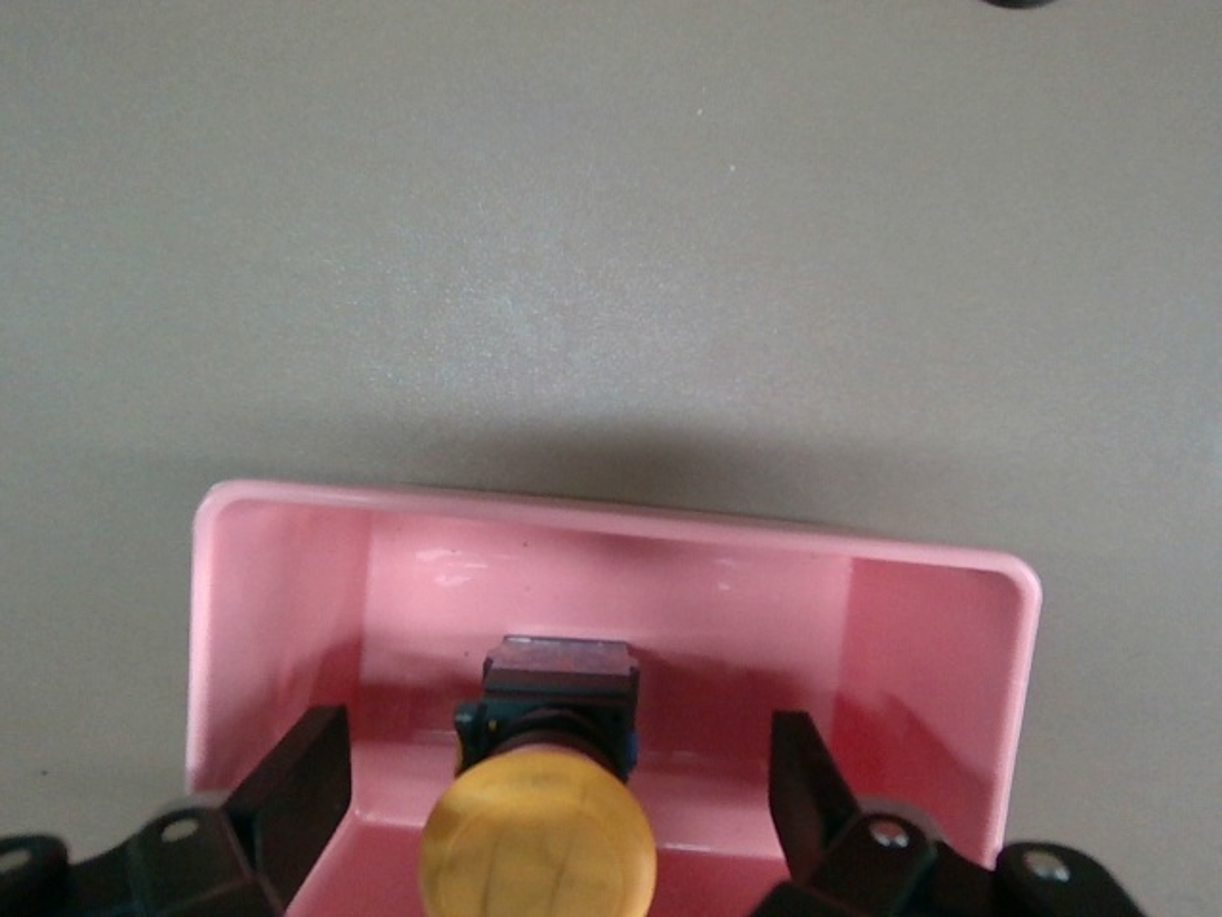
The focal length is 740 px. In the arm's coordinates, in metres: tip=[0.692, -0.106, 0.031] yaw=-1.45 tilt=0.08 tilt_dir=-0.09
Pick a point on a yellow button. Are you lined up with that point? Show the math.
Yellow button: at (537, 835)
Where the gripper would land: (567, 730)
Offset right in the image: about -0.003 m
Offset up in the image: about 0.002 m
Image right, in the arm's axes = (cos(yaw), sin(yaw)) = (cos(-1.45), sin(-1.45)) = (0.121, -0.993)
Image up, in the arm's axes = (-sin(yaw), cos(yaw)) = (0.993, 0.121)
Move = offset right * image right + offset up * image up = -0.003 * (0.121, -0.993) + 0.002 * (0.993, 0.121) = (0.002, 0.003) m
Goal = tip + move = (0.692, -0.106) + (0.002, 0.003) = (0.694, -0.103) m
Distance to move = sqrt(0.002^2 + 0.003^2) = 0.004 m
Lined up (within 0.02 m)? 0.004 < 0.02, so yes
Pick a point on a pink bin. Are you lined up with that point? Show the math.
Pink bin: at (367, 600)
Where the gripper would land: (567, 730)
Offset right in the image: about -0.053 m
Offset up in the image: about 0.023 m
Image right, in the arm's axes = (cos(yaw), sin(yaw)) = (cos(-1.45), sin(-1.45)) = (0.121, -0.993)
Image up, in the arm's axes = (-sin(yaw), cos(yaw)) = (0.993, 0.121)
Move = offset right * image right + offset up * image up = -0.053 * (0.121, -0.993) + 0.023 * (0.993, 0.121) = (0.016, 0.055) m
Goal = tip + move = (0.692, -0.106) + (0.016, 0.055) = (0.708, -0.051) m
Distance to move = sqrt(0.016^2 + 0.055^2) = 0.057 m
Lined up (within 0.02 m)? 0.057 >= 0.02, so no
